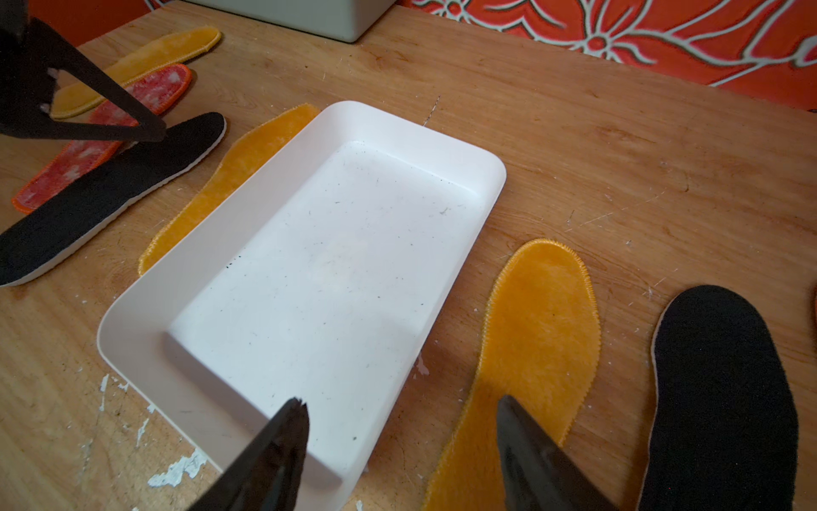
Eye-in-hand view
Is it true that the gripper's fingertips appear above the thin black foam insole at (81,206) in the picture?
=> No.
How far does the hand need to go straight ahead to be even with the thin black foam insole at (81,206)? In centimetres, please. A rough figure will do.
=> Looks like 19 cm.
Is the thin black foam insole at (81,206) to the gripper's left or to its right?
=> My answer: left.
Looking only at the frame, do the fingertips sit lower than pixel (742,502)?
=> No.
